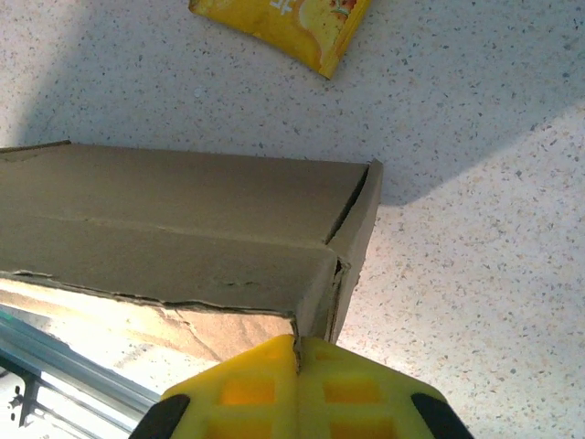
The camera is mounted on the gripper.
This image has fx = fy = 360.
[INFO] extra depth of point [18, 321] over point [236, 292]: 29.4 cm
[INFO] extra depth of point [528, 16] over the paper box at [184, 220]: 9.0 cm
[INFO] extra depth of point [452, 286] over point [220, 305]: 17.6 cm
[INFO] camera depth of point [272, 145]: 28.9 cm
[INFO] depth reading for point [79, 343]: 36.9 cm
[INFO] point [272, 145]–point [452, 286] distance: 17.6 cm
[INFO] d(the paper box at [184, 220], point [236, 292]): 5.9 cm
